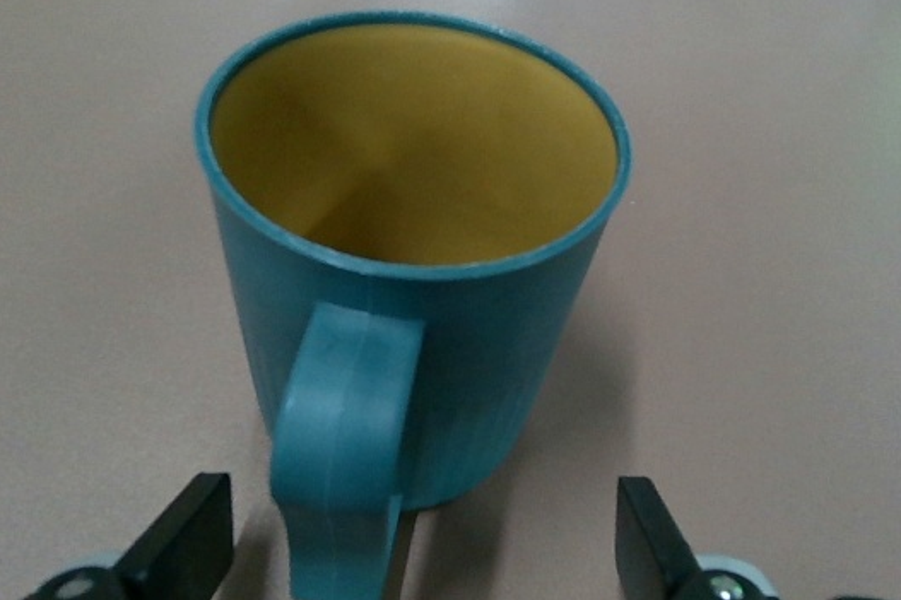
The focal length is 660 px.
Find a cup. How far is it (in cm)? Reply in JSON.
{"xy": [416, 170], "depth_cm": 17.0}
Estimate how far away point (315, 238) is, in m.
0.17
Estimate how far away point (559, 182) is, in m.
0.15
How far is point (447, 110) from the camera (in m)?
0.16
